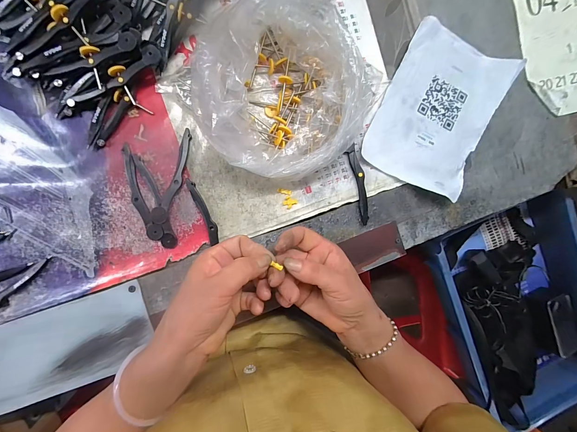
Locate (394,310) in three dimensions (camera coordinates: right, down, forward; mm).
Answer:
(386, 345, 995)

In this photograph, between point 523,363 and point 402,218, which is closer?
point 402,218

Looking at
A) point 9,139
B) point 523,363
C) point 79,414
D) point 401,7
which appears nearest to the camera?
point 79,414

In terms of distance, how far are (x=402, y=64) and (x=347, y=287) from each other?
29.5 centimetres

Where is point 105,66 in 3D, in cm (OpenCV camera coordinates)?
(-18.9, -15.4, 28.2)

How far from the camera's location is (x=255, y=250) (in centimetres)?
26.6

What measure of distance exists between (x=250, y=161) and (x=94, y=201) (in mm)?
184

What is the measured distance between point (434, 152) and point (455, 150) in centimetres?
3.2

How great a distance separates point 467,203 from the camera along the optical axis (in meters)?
0.375

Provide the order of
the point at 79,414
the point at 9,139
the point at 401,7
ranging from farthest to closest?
1. the point at 401,7
2. the point at 9,139
3. the point at 79,414

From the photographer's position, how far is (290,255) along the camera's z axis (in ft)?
0.954

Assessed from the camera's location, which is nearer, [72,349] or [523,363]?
[72,349]

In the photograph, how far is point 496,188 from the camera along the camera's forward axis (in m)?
0.386

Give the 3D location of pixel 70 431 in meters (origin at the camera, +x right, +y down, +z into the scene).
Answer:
(-0.194, 0.192, 0.245)

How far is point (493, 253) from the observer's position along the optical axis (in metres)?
0.525

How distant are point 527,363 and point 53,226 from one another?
857mm

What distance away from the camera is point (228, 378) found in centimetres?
25.9

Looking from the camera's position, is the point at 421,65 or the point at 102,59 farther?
the point at 421,65

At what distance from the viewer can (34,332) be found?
0.301 metres

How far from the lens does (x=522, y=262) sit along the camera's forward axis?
1.699ft

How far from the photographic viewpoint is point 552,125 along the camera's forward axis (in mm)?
390

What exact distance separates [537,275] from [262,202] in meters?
0.610

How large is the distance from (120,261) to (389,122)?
0.370 meters
